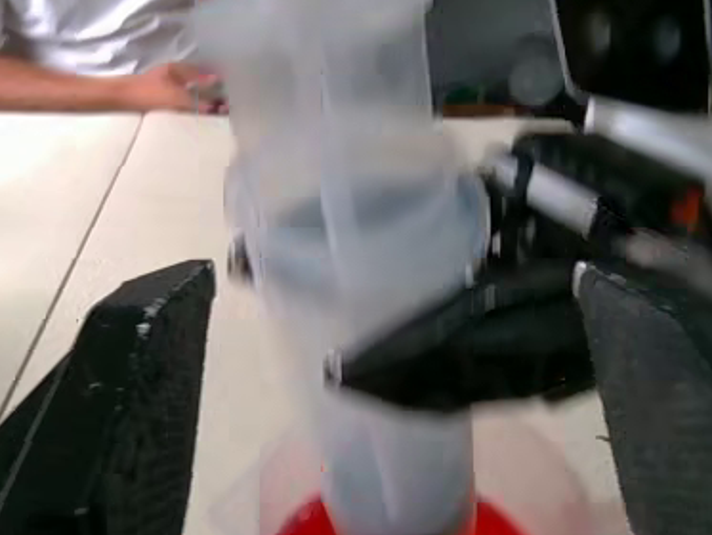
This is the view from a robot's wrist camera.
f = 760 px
1. I'm checking: the point at (464, 331) further than 30 centimeters from the camera?
(A) No
(B) Yes
A
2. Find the distance between the point at (397, 192) and the camera.
(A) 13 centimeters
(B) 48 centimeters
(C) 91 centimeters
(D) 25 centimeters
A
3. distance from camera to the point at (420, 251)?
(A) 44 centimeters
(B) 14 centimeters
(C) 80 centimeters
(D) 25 centimeters
B
4. Depth reading at the point at (94, 266)?
(A) 67 centimeters
(B) 32 centimeters
(C) 96 centimeters
(D) 46 centimeters
D
5. Along the viewing direction, how far away is the point at (27, 132)?
(A) 17 centimeters
(B) 61 centimeters
(C) 117 centimeters
(D) 32 centimeters
B
6. Find the depth of the point at (579, 226).
(A) 5 centimeters
(B) 17 centimeters
(C) 9 centimeters
(D) 33 centimeters
B
7. If you measured straight from the point at (27, 132) to the point at (94, 266) with a ruler, what would you get?
(A) 54 centimeters
(B) 22 centimeters
(C) 86 centimeters
(D) 34 centimeters
B
